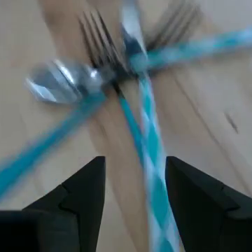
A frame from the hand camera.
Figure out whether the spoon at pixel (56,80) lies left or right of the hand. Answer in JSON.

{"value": "left"}

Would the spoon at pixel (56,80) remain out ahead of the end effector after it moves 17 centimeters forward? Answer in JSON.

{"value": false}

